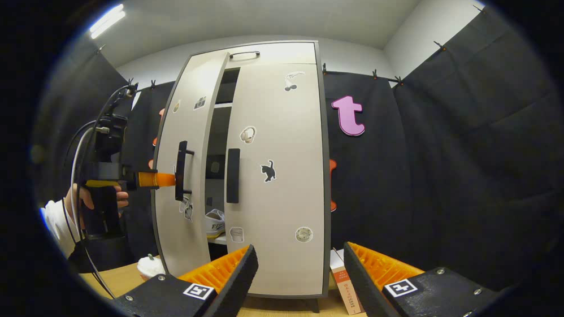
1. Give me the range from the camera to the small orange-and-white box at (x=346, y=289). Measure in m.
Estimated at 0.382 metres.
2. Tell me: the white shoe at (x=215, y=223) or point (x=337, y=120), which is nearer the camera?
The white shoe at (x=215, y=223), by the look of it.
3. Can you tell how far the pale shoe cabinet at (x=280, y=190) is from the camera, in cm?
Maybe 45.3 centimetres.
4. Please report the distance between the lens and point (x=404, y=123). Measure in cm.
90.8 centimetres or so.
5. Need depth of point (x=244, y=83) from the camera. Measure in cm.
Depth: 54.0 centimetres.
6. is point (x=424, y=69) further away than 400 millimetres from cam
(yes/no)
Yes.
